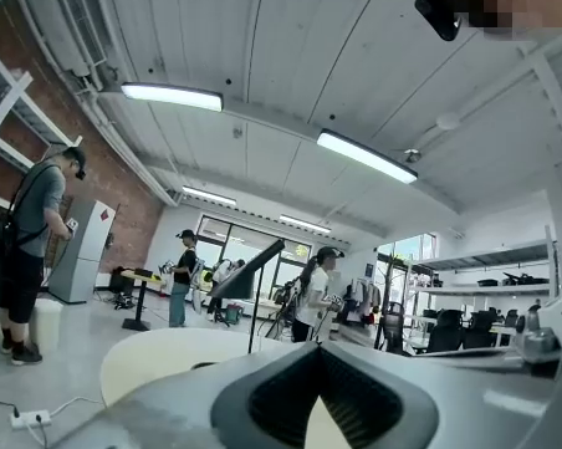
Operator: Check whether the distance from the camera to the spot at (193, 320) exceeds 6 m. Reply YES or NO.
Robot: NO
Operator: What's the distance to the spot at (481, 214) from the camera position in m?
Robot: 1.69 m
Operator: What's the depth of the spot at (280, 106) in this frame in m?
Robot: 1.74 m
